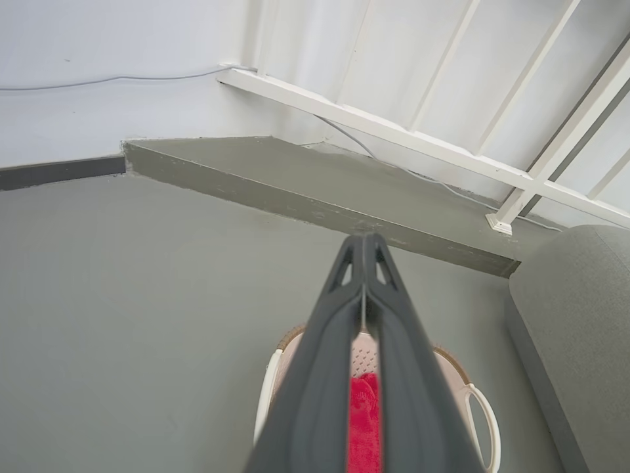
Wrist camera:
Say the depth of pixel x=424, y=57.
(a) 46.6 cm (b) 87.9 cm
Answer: b
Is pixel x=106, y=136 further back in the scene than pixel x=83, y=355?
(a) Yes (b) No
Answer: a
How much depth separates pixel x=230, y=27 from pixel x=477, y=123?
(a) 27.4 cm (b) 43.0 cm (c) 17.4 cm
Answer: a
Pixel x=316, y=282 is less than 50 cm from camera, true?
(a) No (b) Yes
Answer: a
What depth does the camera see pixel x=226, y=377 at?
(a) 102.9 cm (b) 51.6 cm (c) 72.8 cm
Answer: b
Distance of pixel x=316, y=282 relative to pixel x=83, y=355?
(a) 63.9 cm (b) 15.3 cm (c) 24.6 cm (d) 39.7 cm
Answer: d
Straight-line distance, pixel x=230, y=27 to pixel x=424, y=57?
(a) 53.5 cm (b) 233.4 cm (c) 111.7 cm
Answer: a
